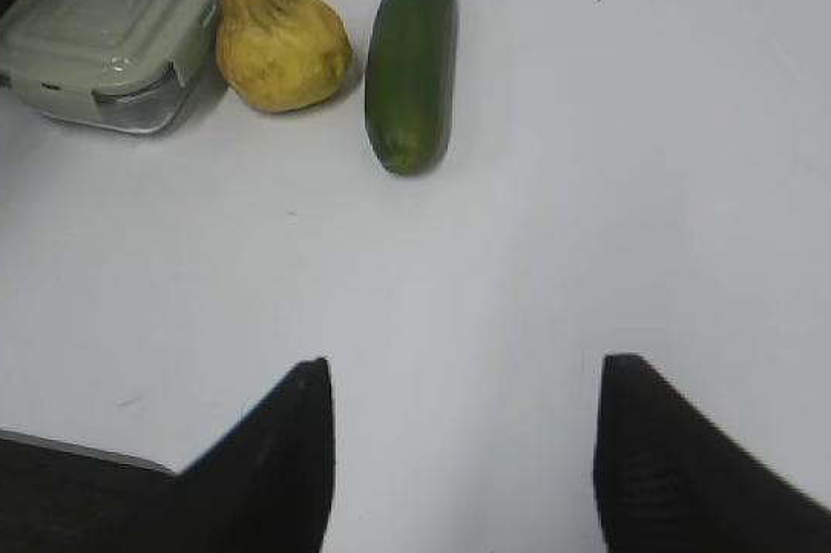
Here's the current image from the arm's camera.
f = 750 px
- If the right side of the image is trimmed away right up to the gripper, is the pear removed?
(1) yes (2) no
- (2) no
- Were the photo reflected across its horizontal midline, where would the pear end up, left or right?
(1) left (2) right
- (1) left
